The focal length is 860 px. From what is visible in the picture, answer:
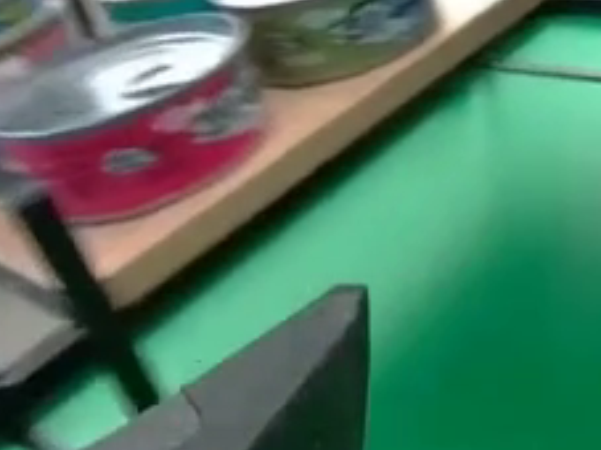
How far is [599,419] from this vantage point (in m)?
0.33

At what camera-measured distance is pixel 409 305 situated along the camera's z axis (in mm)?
433

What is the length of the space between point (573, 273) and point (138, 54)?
9.08 inches

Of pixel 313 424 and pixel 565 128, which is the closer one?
pixel 313 424

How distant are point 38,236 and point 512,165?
1.119 feet

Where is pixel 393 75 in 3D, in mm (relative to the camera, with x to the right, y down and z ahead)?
(34, -54, 305)

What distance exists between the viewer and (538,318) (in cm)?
39.1

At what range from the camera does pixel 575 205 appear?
0.45 metres

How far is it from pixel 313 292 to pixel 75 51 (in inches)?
7.84

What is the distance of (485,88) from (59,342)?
32.7cm

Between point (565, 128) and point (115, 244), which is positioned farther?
point (565, 128)

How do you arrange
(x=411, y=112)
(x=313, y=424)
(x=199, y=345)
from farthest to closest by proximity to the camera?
1. (x=411, y=112)
2. (x=199, y=345)
3. (x=313, y=424)

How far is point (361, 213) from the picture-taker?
52.2 cm

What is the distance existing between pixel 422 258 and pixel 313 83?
175 mm

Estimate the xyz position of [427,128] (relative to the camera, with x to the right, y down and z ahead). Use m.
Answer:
(0.089, -0.067, 0.587)

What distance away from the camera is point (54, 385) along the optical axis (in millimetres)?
480

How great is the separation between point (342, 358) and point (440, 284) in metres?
0.35

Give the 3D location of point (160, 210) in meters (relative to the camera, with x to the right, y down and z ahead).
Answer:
(-0.040, -0.005, 0.270)

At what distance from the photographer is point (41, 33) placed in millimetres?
338

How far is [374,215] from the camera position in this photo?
0.52 metres

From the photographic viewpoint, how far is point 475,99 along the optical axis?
0.60 meters

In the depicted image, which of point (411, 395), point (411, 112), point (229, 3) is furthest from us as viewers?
point (411, 112)

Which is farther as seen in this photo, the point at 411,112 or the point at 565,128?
the point at 411,112
